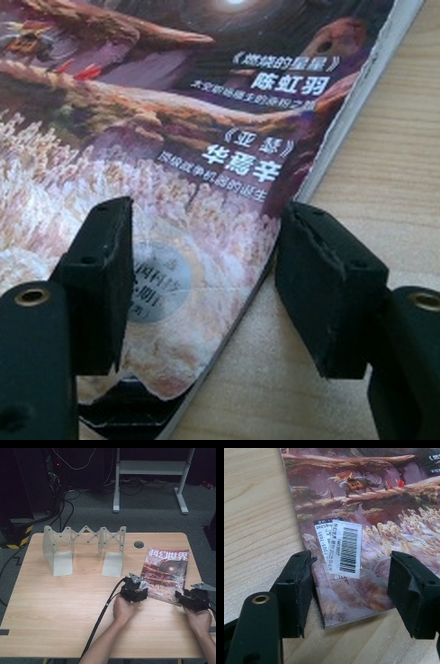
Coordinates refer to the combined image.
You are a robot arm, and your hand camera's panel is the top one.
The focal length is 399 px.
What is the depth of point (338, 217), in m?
0.114
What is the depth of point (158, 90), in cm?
13.8
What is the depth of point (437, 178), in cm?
11.8
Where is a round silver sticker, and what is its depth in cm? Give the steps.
Position in the image: (156, 279)
Edge pixels: (158, 319), (164, 244)
Size in pixels = √((164 - 158)² + (319 - 244)²) = 75 px
Physical size ≈ 1.8 cm
Distance from the camera = focal length · physical size / size in pixels = 399 · 1.8 / 75 = 9.6 cm
